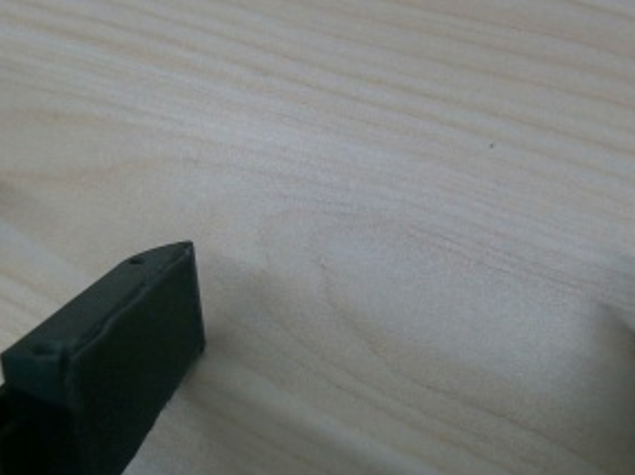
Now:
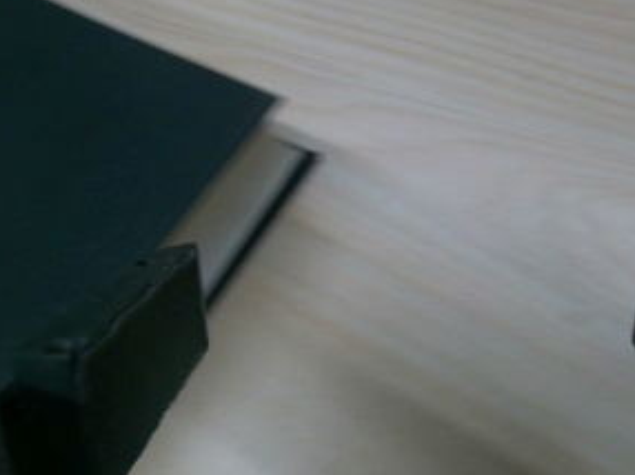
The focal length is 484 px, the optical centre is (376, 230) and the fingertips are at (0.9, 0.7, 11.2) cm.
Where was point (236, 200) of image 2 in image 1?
out of view
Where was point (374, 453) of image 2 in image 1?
out of view
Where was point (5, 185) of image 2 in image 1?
out of view
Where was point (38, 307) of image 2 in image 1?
out of view
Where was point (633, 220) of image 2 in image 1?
[384, 263]
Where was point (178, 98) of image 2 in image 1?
out of view
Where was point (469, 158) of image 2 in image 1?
[171, 183]
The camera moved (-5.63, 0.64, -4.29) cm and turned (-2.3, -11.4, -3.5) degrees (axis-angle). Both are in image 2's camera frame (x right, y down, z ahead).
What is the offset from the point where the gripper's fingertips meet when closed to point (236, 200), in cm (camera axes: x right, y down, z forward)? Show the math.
In image 1: out of view, so can't triangulate
Depth ≈ 15.9 cm
Right of the camera = (x - centre x) * depth / focal length = (236 - 376) * 15.9 / 484 = -4.6 cm
Down from the camera = (y - centre y) * depth / focal length = (200 - 230) * 15.9 / 484 = -1.0 cm
Offset = (right, down, depth) - fingertips = (-4.6, -1.0, 15.9) - (0.9, 0.7, 11.2) = (-5.5, -1.7, 4.7) cm
Between the fingers? no
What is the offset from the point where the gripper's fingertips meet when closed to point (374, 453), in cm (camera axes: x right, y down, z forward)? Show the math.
In image 1: out of view, so can't triangulate
Depth ≈ 13.1 cm
Right of the camera = (x - centre x) * depth / focal length = (374 - 376) * 13.1 / 484 = -0.1 cm
Down from the camera = (y - centre y) * depth / focal length = (453 - 230) * 13.1 / 484 = 6.0 cm
Offset = (right, down, depth) - fingertips = (-0.1, 6.0, 13.1) - (0.9, 0.7, 11.2) = (-1.0, 5.3, 1.9) cm
Between the fingers? no
